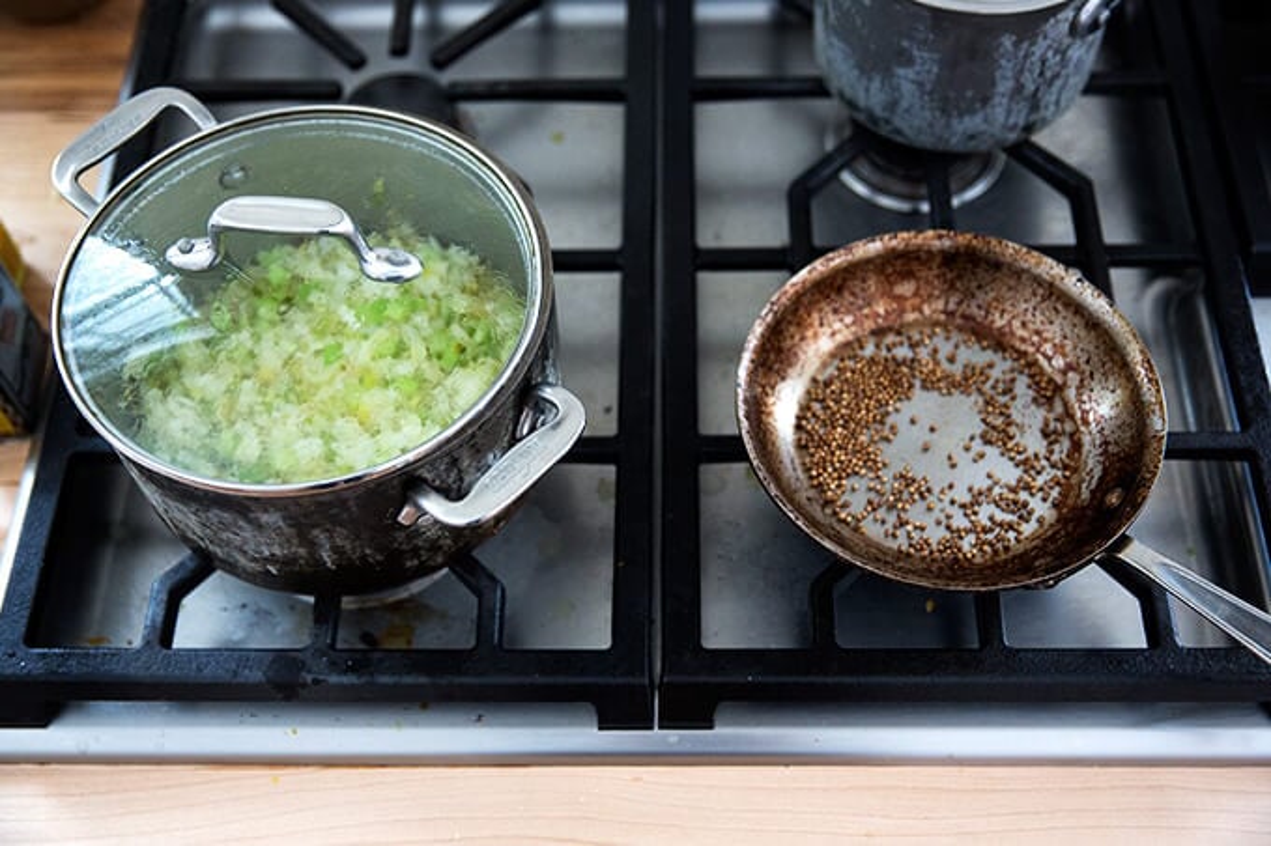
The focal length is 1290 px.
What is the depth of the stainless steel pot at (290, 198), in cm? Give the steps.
Edges: (53, 340), (557, 340)
Physical size: about 28.9 cm
Size in pixels = 557 - 53 = 504 px
Depth = focal length * physical size / size in pixels = 1290 * 28.9 / 504 = 74.0 cm
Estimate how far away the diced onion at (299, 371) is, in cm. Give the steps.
Edges: (122, 376), (524, 318)
Physical size: about 23.4 cm
Size in pixels = sqrt((524 - 122)^2 + (376 - 318)^2) = 406 px
Depth = focal length * physical size / size in pixels = 1290 * 23.4 / 406 = 74.3 cm
